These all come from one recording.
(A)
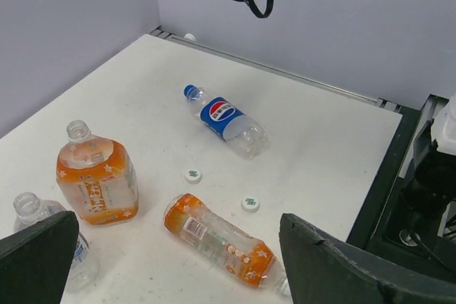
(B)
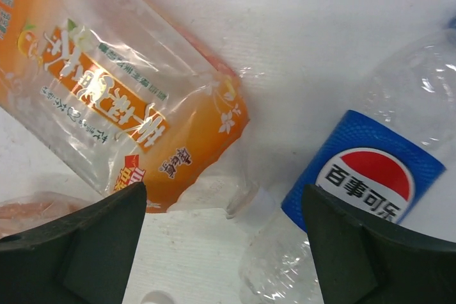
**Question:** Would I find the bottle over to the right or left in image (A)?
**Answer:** Left

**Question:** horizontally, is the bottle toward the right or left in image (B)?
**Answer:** Right

